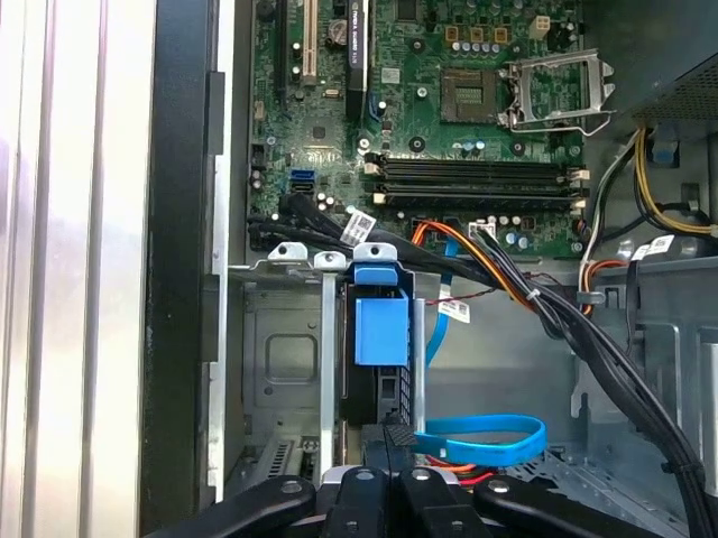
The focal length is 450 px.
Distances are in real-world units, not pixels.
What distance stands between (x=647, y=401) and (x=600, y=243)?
0.150 m

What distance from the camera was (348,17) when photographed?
25.8 cm

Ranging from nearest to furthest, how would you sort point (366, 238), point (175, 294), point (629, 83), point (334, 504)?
1. point (334, 504)
2. point (175, 294)
3. point (366, 238)
4. point (629, 83)

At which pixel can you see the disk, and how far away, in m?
(381, 325), 0.174 m

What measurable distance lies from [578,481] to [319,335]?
193 mm

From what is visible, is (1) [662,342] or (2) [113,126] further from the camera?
(2) [113,126]

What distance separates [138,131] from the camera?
1.088 ft

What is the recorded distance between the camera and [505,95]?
328 mm

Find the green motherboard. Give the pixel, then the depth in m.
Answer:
[448, 147], 0.325 m

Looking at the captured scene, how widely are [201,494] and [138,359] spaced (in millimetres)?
196

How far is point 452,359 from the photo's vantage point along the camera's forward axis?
1.101 feet

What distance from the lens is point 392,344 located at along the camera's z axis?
6.83 inches

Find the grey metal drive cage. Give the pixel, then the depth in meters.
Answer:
[328,370], 0.175 meters

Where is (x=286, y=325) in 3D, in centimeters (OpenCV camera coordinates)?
(-5.1, 3.7, 32.5)

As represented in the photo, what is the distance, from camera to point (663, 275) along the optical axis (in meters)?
0.247

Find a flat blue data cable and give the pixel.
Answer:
[484,430]

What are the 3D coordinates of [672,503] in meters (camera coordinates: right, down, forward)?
(0.174, 0.126, 0.243)

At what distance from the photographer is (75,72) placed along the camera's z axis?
1.091 feet

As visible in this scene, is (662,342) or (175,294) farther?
(662,342)

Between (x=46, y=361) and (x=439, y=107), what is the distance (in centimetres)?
34.1

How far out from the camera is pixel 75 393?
1.043ft
